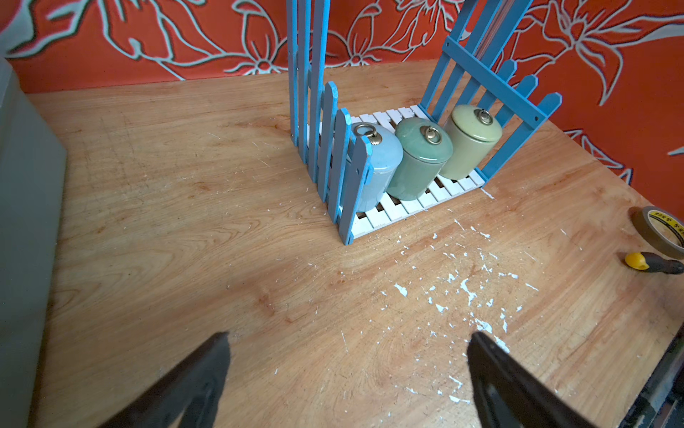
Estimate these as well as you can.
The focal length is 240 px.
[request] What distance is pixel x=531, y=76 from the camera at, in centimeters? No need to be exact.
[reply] Approximately 33 centimeters.
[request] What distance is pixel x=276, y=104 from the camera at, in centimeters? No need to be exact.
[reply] Approximately 46 centimeters.
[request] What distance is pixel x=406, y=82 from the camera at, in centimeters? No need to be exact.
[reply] Approximately 59 centimeters.
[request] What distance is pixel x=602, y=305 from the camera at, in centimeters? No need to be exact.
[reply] Approximately 35 centimeters.
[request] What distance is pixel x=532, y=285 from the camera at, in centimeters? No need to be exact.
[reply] Approximately 35 centimeters.
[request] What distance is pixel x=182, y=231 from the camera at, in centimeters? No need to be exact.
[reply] Approximately 29 centimeters.
